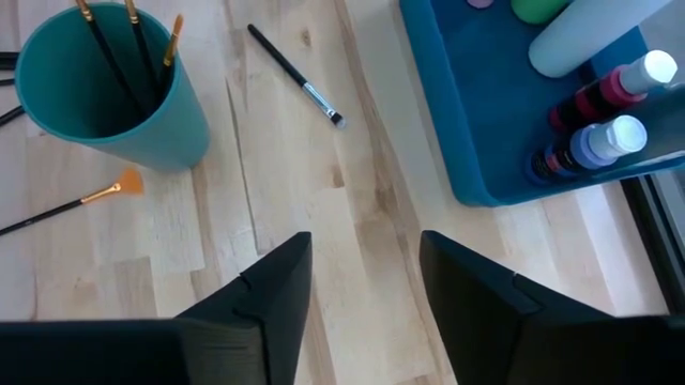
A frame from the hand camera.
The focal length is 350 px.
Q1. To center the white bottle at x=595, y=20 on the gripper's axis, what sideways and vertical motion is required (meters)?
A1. The gripper should go 0.200 m right and 0.086 m up.

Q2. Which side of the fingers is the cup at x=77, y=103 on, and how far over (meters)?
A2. That's 0.185 m left.

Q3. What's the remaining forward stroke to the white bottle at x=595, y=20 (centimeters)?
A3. Approximately 22.2 cm.

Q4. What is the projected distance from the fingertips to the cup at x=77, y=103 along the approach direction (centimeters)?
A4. 13.8 cm from the fingertips.

